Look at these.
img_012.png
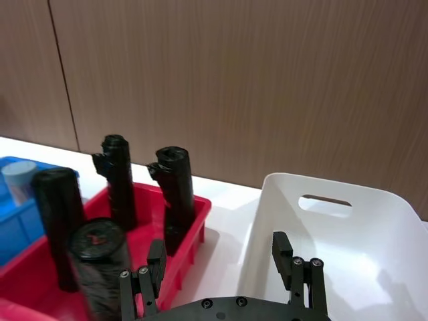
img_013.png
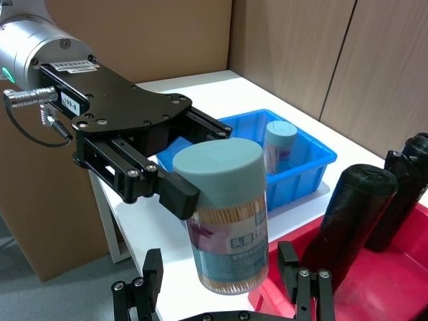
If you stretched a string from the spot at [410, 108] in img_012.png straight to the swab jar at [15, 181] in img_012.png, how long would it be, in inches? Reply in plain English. That's roughly 26.8 inches.
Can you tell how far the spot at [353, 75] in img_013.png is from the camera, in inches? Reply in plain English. Its depth is about 22.7 inches.
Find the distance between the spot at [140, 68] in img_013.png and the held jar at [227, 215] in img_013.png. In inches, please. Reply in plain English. 28.9 inches or so.
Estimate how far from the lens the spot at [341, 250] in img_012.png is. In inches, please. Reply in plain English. Depth: 16.4 inches.
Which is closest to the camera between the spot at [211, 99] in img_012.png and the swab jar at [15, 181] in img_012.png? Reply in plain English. The swab jar at [15, 181] in img_012.png is the nearer one.
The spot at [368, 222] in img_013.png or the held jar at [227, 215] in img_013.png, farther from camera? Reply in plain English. It would be the spot at [368, 222] in img_013.png.
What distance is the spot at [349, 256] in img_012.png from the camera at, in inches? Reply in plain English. Estimated at 16.1 inches.
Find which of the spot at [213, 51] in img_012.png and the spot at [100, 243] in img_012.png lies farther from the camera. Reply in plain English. The spot at [213, 51] in img_012.png, by depth.
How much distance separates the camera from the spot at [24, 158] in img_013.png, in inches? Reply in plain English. That's 27.7 inches.
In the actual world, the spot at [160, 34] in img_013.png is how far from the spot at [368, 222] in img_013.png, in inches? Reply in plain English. I get 27.7 inches.
